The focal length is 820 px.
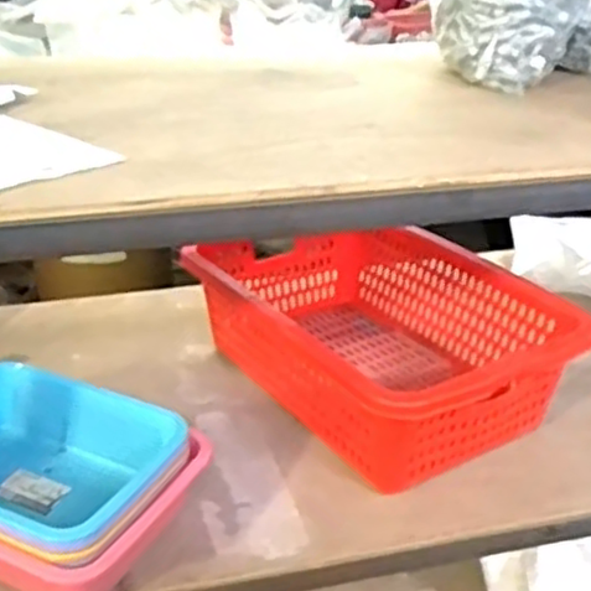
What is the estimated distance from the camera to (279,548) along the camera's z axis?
795mm

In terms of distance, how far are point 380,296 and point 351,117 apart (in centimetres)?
42.5

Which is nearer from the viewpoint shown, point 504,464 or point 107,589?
point 107,589

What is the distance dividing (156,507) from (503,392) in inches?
14.60

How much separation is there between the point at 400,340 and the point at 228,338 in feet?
0.797

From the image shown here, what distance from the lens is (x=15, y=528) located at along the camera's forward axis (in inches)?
26.60

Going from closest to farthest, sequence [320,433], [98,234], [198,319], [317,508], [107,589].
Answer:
1. [98,234]
2. [107,589]
3. [317,508]
4. [320,433]
5. [198,319]

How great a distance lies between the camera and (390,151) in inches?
29.19

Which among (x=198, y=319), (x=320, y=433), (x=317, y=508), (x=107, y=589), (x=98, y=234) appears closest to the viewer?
(x=98, y=234)

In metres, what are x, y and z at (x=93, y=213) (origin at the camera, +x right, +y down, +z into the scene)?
(-0.142, -0.057, 0.564)

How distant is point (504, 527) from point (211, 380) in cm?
40.3

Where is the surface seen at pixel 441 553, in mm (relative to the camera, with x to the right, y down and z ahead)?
(145, 257, 841)

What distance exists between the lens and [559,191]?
0.667 meters

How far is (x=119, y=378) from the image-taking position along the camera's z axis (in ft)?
3.565

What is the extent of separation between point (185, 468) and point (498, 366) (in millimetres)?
326

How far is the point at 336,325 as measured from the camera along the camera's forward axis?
1.206 m

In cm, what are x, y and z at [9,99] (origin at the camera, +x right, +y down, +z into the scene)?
(-30.8, -21.0, 85.5)

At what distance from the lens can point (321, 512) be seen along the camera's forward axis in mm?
840

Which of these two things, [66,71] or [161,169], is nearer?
[161,169]

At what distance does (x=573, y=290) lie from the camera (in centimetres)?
129.5

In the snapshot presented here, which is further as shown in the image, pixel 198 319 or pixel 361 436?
pixel 198 319

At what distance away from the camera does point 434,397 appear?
0.814m

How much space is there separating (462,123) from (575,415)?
15.34 inches
